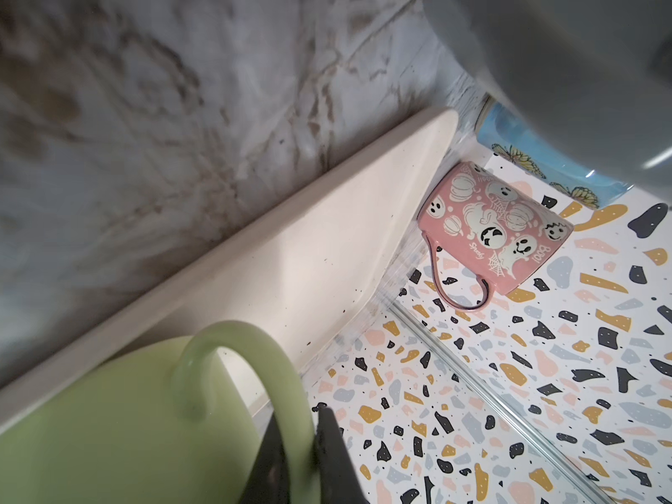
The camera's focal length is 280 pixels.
Q1. How far away does pixel 300,290 sit from the point where this was shot in mm?
A1. 198 millimetres

Q2. What is the distance between pixel 579,247 and pixel 263,178, measured point to point in mm?
A2. 564 millimetres

Q3. Length of the straight line joining pixel 306,69 and pixel 564,363 in mm?
A3. 769 millimetres

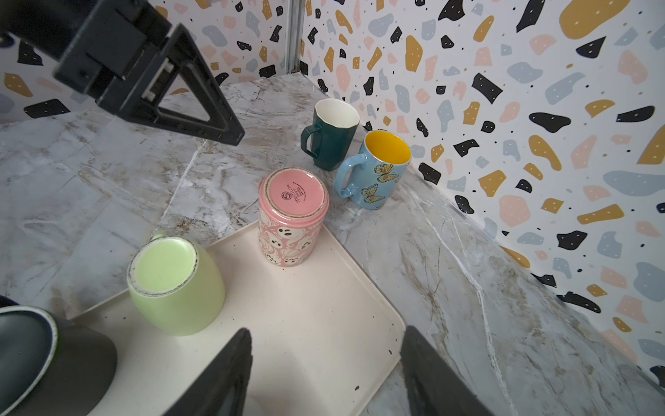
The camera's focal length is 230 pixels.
Q4. How far away does pixel 490,220 sit from the point where this was shot in mm?
A4. 498 millimetres

Q5. What is the distance between pixel 242,212 and pixel 490,220, measured point to point in mm?
A5. 503 millimetres

Q6. Length of the straight line joining pixel 503,174 and pixel 162,37 in mm?
A6. 536 millimetres

